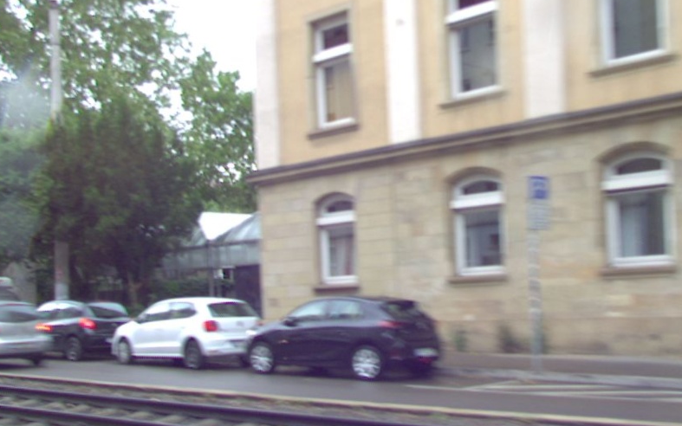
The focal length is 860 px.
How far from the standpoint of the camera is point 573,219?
17.0 m

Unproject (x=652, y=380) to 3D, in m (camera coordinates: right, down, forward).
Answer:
(5.01, 2.62, 13.67)

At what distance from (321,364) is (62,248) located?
1549 centimetres

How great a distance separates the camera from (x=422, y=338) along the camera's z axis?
14795mm

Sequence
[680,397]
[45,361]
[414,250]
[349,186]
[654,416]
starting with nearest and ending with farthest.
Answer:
1. [654,416]
2. [680,397]
3. [45,361]
4. [414,250]
5. [349,186]

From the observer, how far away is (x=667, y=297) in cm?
1562

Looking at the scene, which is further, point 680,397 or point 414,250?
point 414,250

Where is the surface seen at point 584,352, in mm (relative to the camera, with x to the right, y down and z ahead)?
(4707, 2635, 16494)

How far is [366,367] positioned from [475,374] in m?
2.35

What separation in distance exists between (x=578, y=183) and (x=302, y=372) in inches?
254

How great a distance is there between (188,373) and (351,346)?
167 inches

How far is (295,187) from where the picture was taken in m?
22.0

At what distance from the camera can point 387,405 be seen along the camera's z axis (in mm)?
12238

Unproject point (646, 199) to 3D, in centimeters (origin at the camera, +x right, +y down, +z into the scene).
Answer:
(575, -24, 1631)

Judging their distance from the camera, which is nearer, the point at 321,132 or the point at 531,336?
the point at 531,336

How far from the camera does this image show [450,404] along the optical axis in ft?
40.4

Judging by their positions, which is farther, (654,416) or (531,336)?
(531,336)

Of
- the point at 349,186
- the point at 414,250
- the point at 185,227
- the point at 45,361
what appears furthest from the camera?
the point at 185,227

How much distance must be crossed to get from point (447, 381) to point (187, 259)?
549 inches

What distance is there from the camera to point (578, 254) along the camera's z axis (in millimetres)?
16862

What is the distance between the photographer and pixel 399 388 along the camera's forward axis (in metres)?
14.9

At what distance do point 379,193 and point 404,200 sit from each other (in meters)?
0.72

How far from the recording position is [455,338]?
1846 cm
